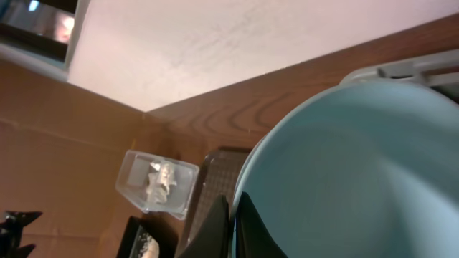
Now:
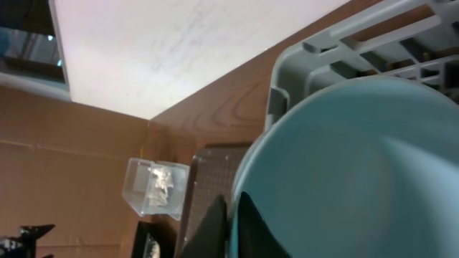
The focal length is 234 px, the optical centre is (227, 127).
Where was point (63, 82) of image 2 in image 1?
[62, 60]
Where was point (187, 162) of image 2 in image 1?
[195, 161]
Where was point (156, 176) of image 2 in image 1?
[157, 172]
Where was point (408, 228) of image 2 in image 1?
out of view
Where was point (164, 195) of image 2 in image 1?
[165, 192]
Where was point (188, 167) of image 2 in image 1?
[196, 167]
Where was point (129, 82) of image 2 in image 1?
[140, 72]
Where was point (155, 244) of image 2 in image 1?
[148, 241]
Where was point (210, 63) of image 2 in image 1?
[236, 66]
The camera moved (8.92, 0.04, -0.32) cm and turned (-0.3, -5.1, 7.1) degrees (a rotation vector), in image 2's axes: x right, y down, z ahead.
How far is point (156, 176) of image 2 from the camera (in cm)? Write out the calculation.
Same point in image 1: (157, 172)
Lens distortion: small
Corrected for the turn = (157, 172) rotated by (0.3, 5.1, -7.1) degrees = (185, 177)
Shift in x = 185 - 156 = 29 px
Pixels from centre = 185 - 227 = -42 px
Depth = (focal length * move right - pixels from centre * move ahead) / shift = (234 * 8.92 - (-42) * (-0.32)) / 29 = (2087.28 - 13.44) / 29 = 2073.84 / 29 = 71.5 cm
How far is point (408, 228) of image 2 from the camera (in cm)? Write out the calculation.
Same point in image 1: out of view, so can't triangulate
Depth by eye ~ 12.9 cm
